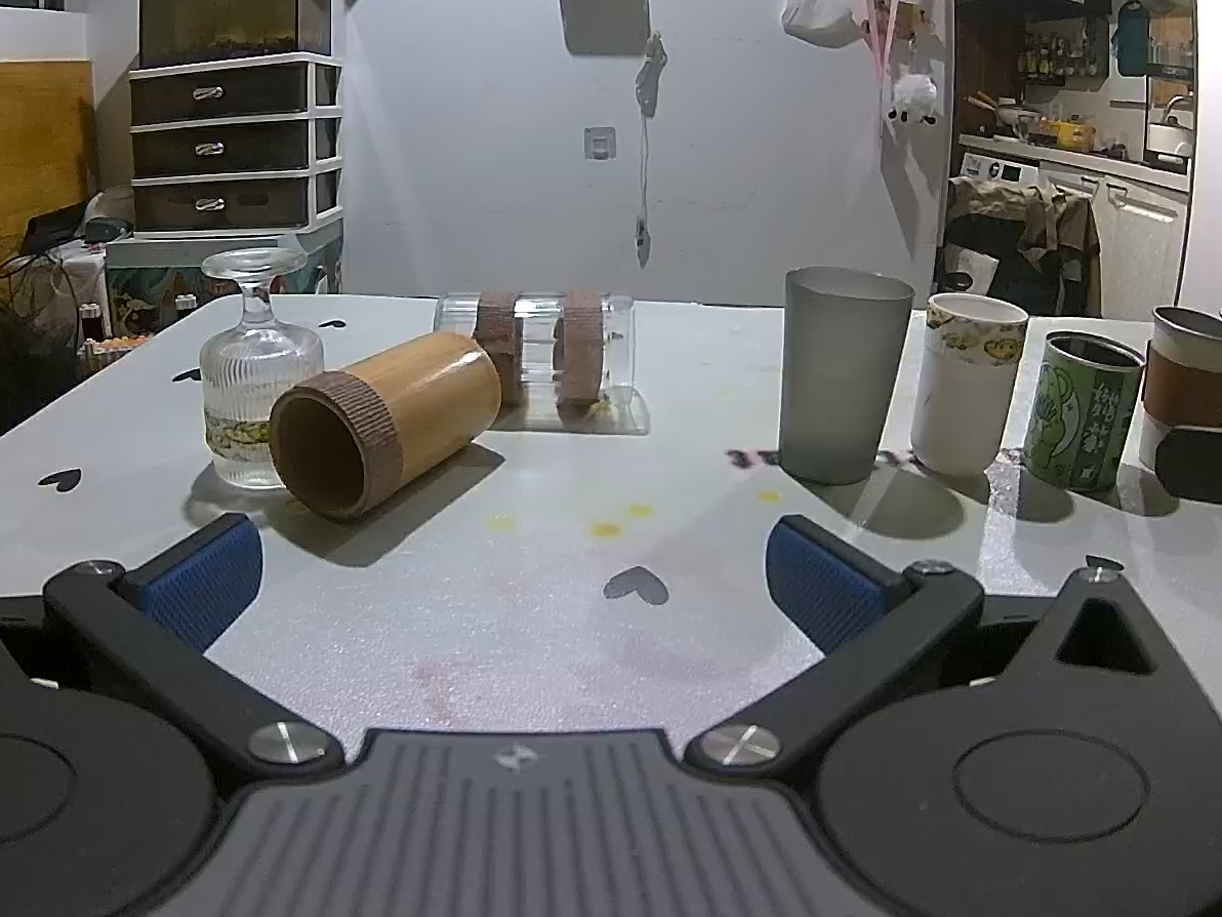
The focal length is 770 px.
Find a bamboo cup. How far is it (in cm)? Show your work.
Pixel: (385, 426)
Endpoints: (357, 362), (415, 478)
Span in the image = √((415 − 357)² + (478 − 362)²) = 130 px
Actual span ≈ 6.5 cm
Depth = focal length × actual span ÷ span in the image = 770 × 6.5 ÷ 130 = 38.5 cm
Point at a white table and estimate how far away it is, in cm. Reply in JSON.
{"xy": [517, 621], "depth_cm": 30.0}
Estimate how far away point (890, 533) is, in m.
0.352
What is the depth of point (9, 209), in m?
1.110
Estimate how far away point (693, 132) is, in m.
1.277
